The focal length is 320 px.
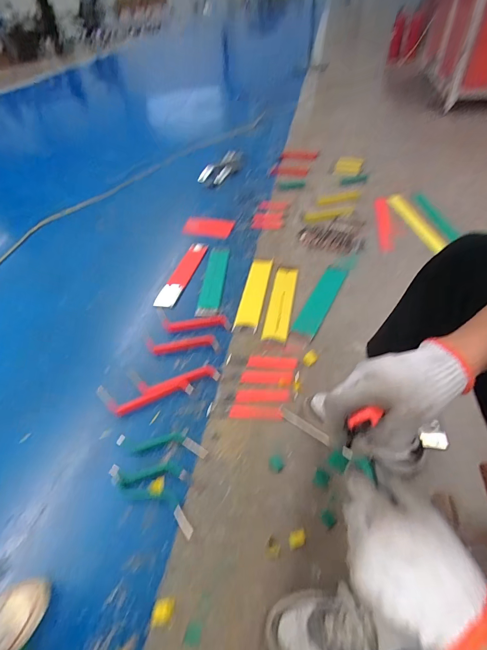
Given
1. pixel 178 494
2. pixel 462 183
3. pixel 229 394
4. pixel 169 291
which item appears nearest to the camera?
pixel 178 494

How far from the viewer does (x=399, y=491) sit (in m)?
0.30

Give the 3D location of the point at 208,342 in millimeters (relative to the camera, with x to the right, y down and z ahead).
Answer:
(-112, 54, 1022)

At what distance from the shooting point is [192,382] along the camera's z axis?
90.0cm

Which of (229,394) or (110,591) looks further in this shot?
(229,394)

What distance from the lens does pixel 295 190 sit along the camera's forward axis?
65.37 inches

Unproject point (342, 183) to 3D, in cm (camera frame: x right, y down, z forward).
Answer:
(51.3, -73.2, 166.5)

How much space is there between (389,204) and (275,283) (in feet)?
2.52

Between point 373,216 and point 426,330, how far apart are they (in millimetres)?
906

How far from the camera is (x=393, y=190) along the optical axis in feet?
5.19

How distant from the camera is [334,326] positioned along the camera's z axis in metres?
0.98

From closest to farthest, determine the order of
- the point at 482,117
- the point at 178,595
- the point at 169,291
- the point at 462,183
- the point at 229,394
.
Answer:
the point at 178,595 < the point at 229,394 < the point at 169,291 < the point at 462,183 < the point at 482,117

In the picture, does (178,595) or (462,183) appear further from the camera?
(462,183)

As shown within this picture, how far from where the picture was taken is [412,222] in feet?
4.55

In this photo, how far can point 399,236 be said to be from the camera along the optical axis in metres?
1.31

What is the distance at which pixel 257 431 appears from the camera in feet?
2.59

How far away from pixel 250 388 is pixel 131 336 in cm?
45.7

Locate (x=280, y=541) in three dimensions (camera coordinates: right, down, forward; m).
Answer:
(0.075, 0.437, 0.649)

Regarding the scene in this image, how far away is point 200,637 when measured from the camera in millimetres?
566

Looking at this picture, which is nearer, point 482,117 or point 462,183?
point 462,183

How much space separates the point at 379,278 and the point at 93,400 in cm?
100.7

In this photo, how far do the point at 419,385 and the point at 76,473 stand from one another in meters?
0.78

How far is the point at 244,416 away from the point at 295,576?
0.35 meters
